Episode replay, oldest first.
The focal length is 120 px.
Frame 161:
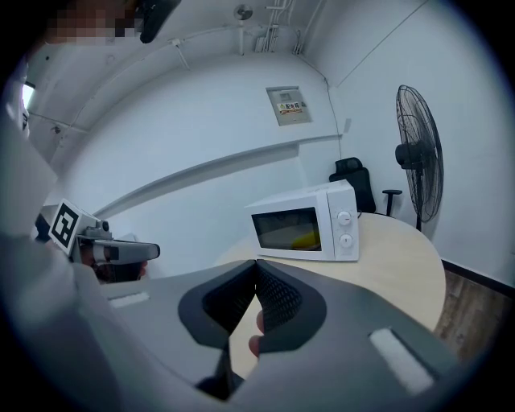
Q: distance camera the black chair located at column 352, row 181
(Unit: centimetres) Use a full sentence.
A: The distance between the lens and the black chair located at column 352, row 181 is 118.4 cm.
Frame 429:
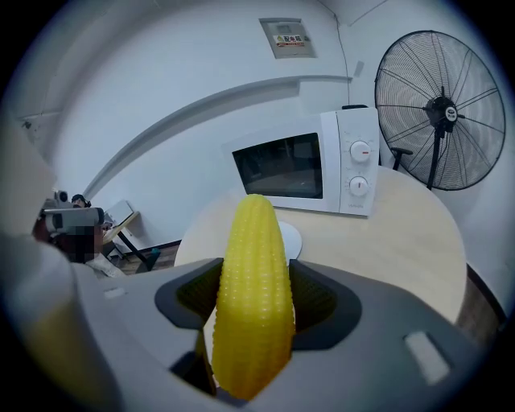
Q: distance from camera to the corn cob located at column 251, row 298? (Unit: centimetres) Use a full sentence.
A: In camera coordinates, the corn cob located at column 251, row 298 has a depth of 5.9 cm.
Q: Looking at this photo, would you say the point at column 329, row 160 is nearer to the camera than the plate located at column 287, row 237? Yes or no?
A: yes
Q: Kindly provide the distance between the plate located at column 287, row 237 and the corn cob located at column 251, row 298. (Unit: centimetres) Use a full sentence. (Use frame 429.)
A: The direct distance between the plate located at column 287, row 237 and the corn cob located at column 251, row 298 works out to 23.9 cm.
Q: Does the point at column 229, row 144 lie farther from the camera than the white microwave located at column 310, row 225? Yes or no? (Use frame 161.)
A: yes
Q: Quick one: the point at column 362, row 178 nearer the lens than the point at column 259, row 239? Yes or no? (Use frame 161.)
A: no
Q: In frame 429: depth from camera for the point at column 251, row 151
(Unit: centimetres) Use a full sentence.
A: The range from the camera to the point at column 251, row 151 is 34.6 cm.
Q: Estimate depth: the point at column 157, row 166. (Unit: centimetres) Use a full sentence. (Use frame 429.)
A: The point at column 157, row 166 sits 115.1 cm from the camera.
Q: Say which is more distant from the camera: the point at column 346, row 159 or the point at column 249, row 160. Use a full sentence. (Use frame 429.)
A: Measured from the camera, the farther of the point at column 346, row 159 and the point at column 249, row 160 is the point at column 249, row 160.
